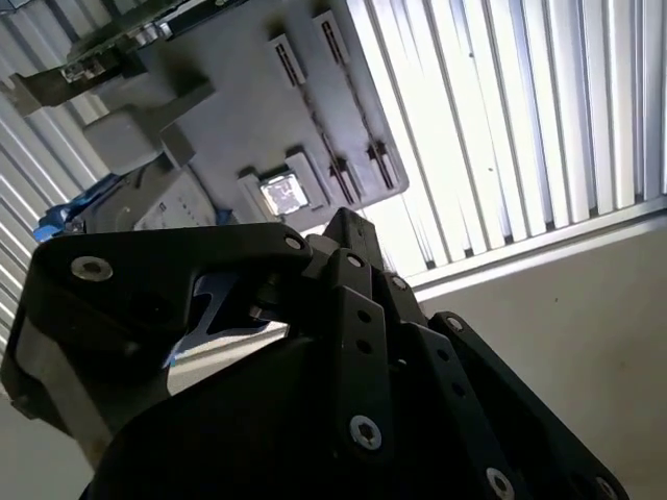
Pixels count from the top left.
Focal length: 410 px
So how far away from us is pixel (22, 196) in this picture? I need it in millimetres. Roughly is fine. 386
I want to know how far pixel (78, 172) is from the camera. I need it in millimetres. Roughly is fine. 373
Using depth, how far is pixel (133, 191) from pixel (123, 39)? I need it in millimetres. Roughly is fine. 94
Is pixel (123, 39) less than 420 millimetres out from the lens? (Y/N) Y
distance from camera to pixel (635, 391)? I need it in millimetres. Roughly is fine. 523
